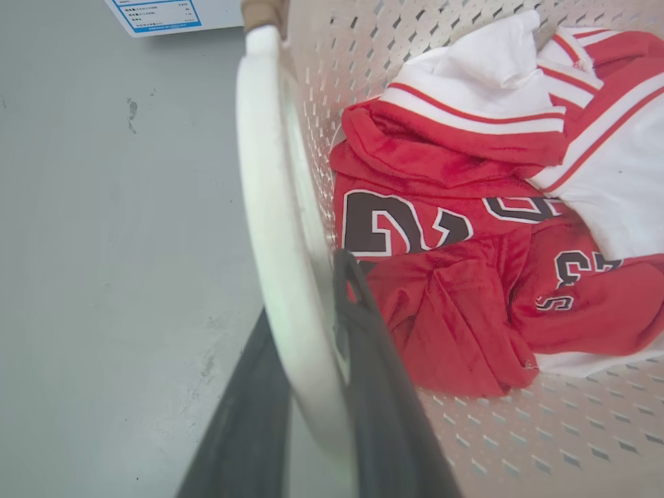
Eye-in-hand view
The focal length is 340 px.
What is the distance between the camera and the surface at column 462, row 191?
The camera is 21.0 centimetres from the surface at column 462, row 191.
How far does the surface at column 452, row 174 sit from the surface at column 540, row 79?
Best guess: 7.6 centimetres.
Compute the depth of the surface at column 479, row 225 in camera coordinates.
Maybe 20.6 centimetres.
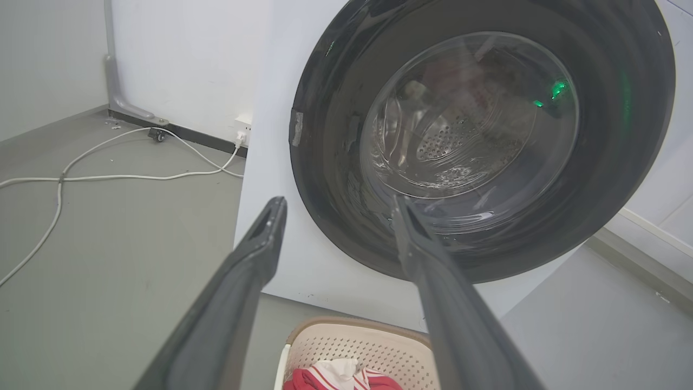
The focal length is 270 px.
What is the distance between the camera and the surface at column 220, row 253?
The camera is 68.0 centimetres from the surface at column 220, row 253.
